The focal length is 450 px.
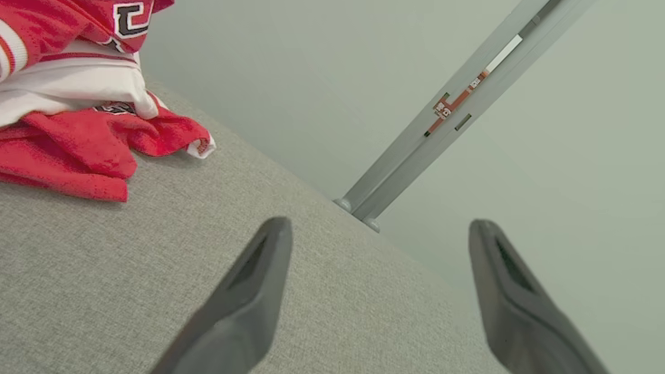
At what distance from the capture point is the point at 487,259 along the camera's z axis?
9.1 cm

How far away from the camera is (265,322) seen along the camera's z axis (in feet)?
0.28

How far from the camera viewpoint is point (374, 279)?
1.335 feet

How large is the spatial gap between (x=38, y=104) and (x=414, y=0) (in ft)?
1.74

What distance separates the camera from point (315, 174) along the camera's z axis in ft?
2.56

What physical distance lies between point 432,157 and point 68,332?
0.63 meters

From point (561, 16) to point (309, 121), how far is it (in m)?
0.41

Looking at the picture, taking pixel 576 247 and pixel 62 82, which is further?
pixel 576 247

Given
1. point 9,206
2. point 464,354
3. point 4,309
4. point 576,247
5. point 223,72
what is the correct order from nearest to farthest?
point 4,309
point 9,206
point 464,354
point 223,72
point 576,247

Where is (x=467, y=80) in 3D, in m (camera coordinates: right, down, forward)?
(0.211, -0.168, 0.692)

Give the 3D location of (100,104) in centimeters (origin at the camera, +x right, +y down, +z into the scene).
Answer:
(-15.3, -5.4, 30.4)

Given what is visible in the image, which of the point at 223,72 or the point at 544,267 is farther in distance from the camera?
the point at 544,267

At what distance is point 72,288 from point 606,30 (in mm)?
742

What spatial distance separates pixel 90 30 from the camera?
0.889 ft

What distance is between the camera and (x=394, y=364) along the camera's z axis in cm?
32.8

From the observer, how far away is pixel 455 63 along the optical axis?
0.68 m

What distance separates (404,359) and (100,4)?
321mm

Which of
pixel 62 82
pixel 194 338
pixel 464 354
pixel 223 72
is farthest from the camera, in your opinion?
pixel 223 72

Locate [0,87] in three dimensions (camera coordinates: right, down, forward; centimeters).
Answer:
(-17.8, -5.3, 24.7)

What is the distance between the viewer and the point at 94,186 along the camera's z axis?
26.2cm

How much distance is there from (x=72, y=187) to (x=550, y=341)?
0.26 m

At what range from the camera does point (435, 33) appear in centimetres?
66.4

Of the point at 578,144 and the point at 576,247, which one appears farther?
the point at 576,247
